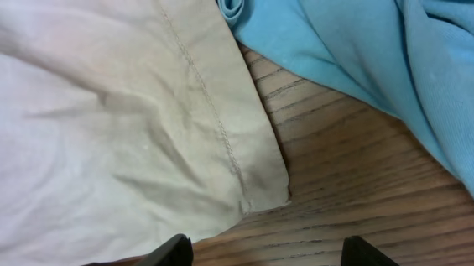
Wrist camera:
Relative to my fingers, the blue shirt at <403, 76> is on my right.
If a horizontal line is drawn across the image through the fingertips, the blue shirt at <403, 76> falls above it.
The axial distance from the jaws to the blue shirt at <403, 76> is 2.2 in.
